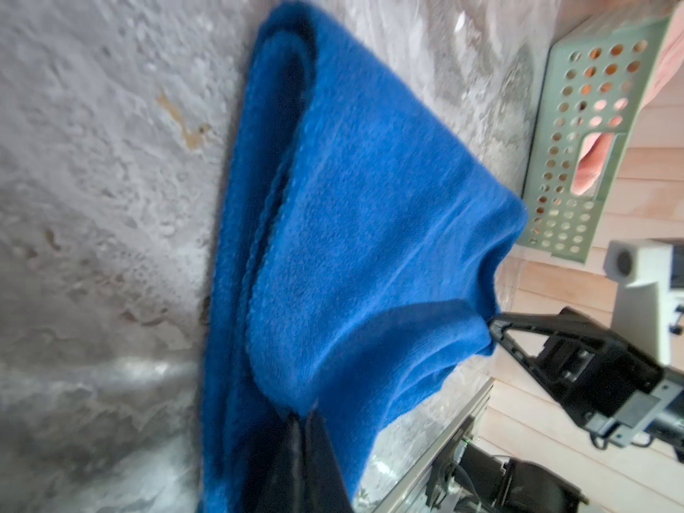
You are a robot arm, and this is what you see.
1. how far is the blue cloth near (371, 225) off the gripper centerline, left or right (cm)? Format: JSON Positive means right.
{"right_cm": 2.8}
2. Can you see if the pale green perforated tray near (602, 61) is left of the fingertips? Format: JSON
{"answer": false}
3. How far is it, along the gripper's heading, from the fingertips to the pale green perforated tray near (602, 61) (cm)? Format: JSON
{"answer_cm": 27.2}
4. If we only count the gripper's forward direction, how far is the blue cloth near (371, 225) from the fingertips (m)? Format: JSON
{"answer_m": 0.049}
